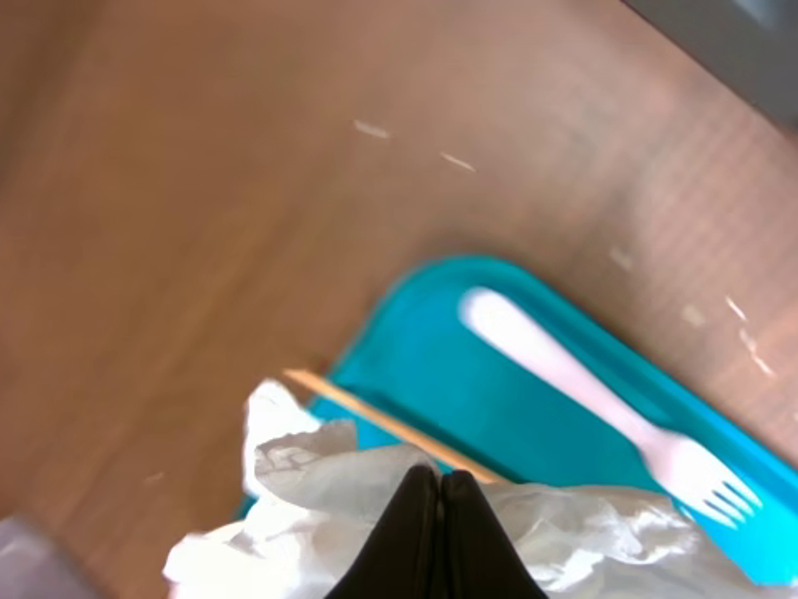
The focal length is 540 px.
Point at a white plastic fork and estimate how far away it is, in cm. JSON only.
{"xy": [692, 475], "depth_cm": 23.6}
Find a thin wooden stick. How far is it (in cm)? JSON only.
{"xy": [303, 376], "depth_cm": 29.0}
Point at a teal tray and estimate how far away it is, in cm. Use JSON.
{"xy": [418, 366], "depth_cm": 27.1}
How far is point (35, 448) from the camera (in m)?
0.348
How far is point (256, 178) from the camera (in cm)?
27.9
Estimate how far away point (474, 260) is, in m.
0.254
